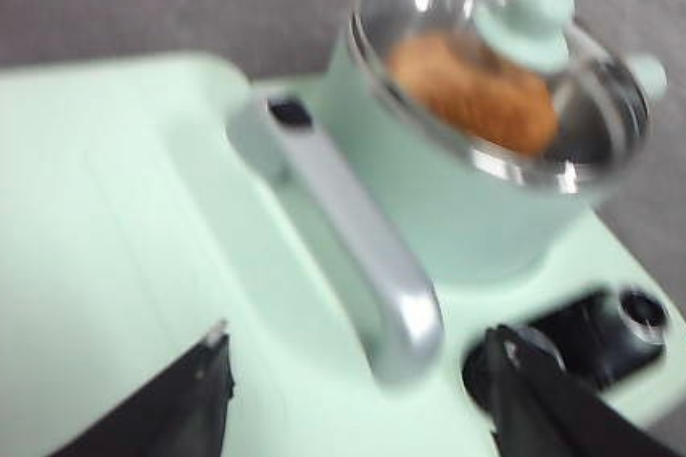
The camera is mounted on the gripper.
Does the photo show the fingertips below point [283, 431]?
no
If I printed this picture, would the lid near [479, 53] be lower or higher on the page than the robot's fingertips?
higher
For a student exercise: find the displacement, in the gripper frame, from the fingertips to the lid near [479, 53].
5.7 cm right / 0.2 cm up / 24.8 cm forward
